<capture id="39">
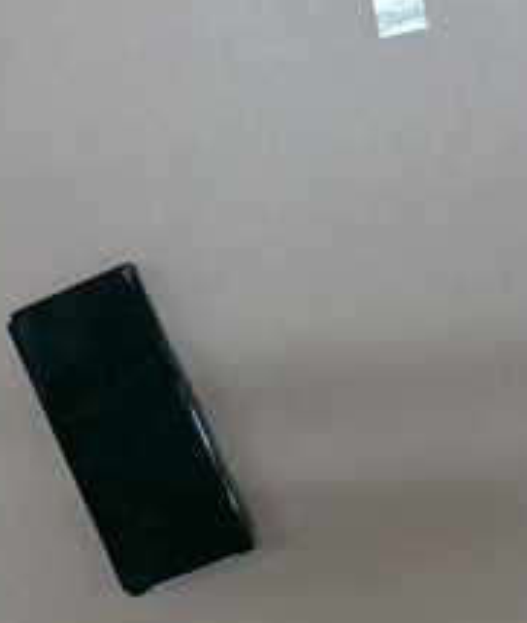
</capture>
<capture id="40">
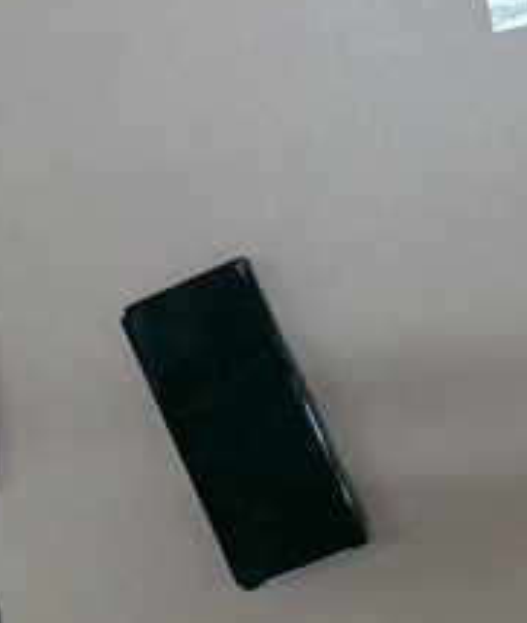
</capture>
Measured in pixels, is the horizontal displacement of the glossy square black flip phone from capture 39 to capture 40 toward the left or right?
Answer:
right
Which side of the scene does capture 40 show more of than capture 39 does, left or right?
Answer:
left
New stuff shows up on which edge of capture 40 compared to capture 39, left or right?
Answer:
left
